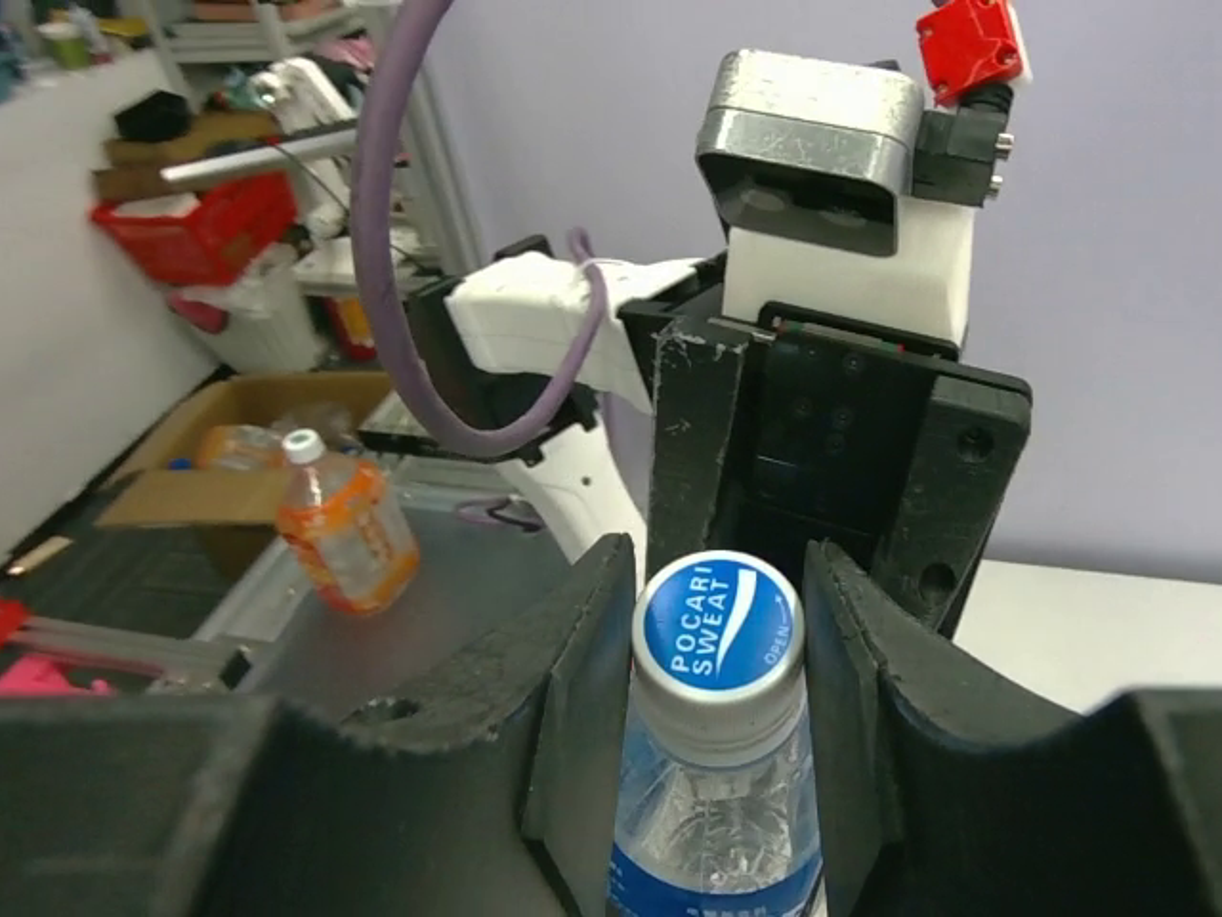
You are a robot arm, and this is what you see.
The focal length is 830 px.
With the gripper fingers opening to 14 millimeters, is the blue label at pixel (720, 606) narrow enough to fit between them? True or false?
False
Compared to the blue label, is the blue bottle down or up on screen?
down
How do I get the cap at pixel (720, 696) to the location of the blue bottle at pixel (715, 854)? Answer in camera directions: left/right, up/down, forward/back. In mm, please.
left 1, down 37, forward 24
